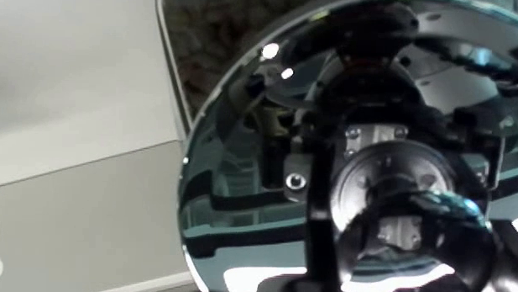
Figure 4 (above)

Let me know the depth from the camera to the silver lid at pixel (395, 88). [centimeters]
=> about 17.7 centimeters
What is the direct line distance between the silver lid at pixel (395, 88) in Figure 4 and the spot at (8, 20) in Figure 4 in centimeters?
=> about 23.0 centimeters
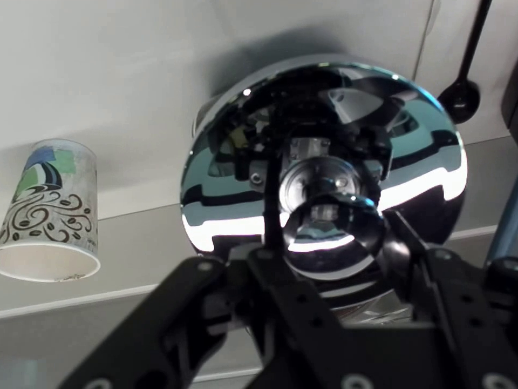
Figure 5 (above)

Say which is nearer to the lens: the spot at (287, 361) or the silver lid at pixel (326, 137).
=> the spot at (287, 361)
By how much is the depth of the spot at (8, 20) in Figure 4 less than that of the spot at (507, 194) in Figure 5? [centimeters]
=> 9.3 centimeters
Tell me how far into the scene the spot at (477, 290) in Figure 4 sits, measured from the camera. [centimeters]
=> about 16.1 centimeters
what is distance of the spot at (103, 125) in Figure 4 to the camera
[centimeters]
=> about 42.5 centimeters
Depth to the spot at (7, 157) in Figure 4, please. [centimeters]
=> about 44.1 centimeters
